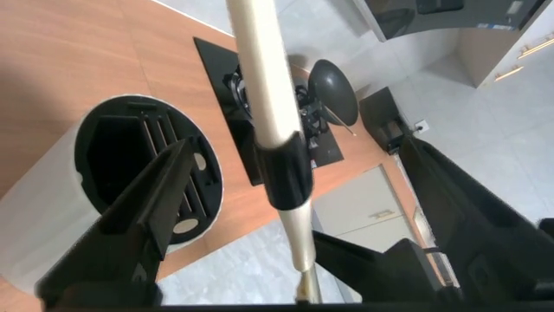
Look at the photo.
What's the camera-distance offset of the spot at 513,181 beyond the black flat slab at 216,65? Answer: 81.3 centimeters, approximately.
Give the depth of the spot at 45,139 relative to the camera. Answer: It's roughly 36.3 centimeters from the lens.
What is the depth separation between the spot at 217,107 and the spot at 235,276, the farther of the two? Answer: 78.9 centimeters behind.
Give the depth of the spot at 15,22 relative to the camera. Answer: That's 38.9 centimeters.
